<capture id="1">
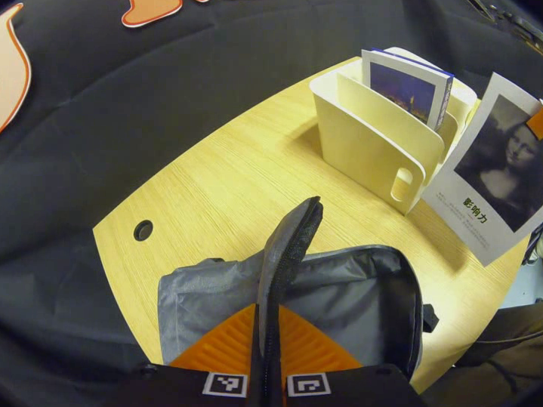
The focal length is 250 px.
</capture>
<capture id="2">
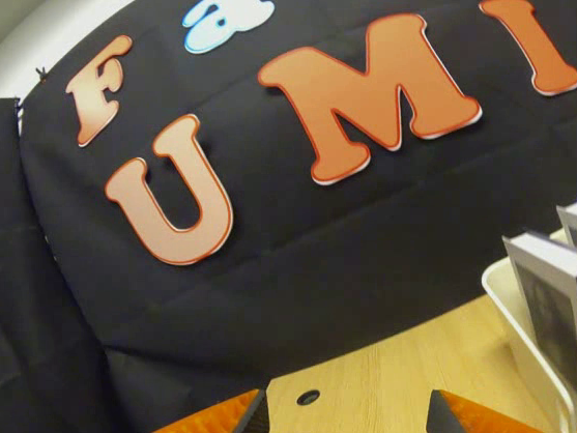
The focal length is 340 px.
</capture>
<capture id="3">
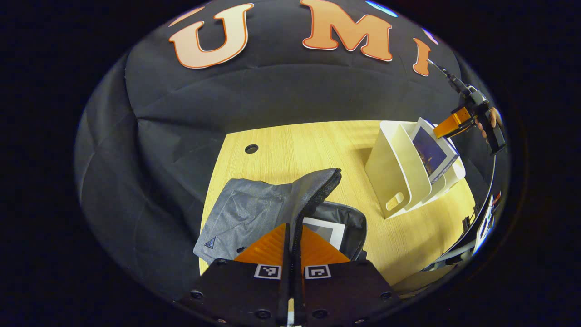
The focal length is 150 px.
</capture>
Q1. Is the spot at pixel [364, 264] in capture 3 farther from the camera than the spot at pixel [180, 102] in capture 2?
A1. no

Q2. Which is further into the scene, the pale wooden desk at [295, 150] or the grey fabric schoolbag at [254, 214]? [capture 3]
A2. the pale wooden desk

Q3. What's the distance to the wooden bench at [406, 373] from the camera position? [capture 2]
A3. 519 mm

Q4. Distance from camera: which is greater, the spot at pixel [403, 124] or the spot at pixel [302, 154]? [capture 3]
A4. the spot at pixel [302, 154]

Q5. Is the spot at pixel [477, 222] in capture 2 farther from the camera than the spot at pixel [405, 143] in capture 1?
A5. yes

